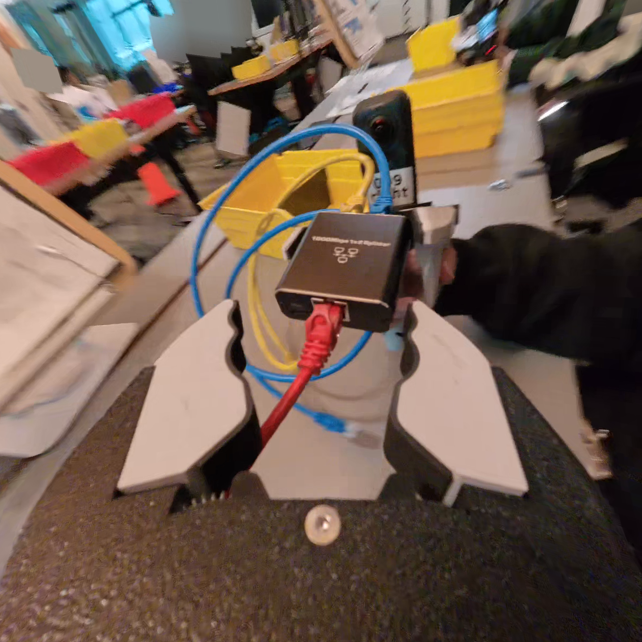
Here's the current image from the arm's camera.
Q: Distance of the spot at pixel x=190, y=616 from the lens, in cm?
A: That's 3.9 cm.
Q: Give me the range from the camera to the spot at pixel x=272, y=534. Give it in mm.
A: 47 mm.
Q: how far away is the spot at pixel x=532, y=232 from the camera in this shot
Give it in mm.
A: Roughly 276 mm.
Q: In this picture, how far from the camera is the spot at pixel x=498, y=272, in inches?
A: I'd estimate 10.5 in.
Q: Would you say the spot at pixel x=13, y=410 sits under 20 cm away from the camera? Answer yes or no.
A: no
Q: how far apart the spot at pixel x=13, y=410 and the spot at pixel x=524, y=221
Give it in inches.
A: Just about 31.9 in.
